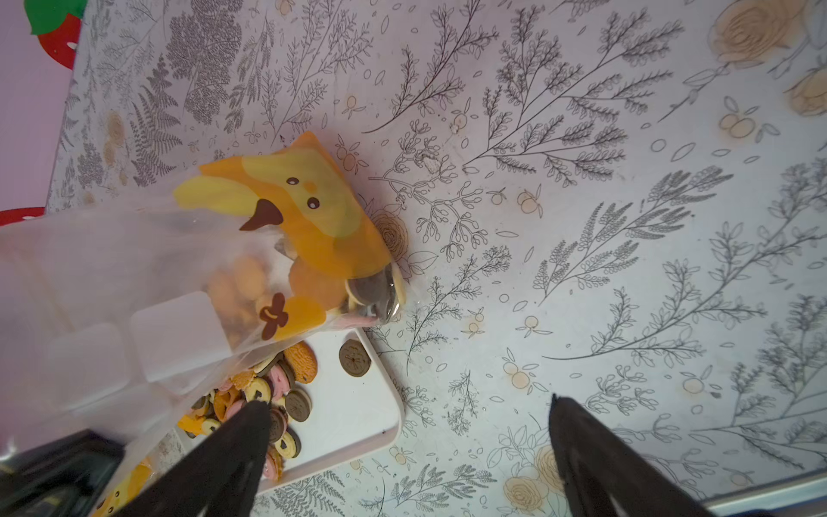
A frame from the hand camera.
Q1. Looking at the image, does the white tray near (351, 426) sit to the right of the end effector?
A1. no

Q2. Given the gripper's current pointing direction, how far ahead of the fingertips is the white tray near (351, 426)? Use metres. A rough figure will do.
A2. 0.12 metres

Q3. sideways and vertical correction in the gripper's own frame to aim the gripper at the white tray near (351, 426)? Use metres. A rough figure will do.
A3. left 0.06 metres, then down 0.18 metres

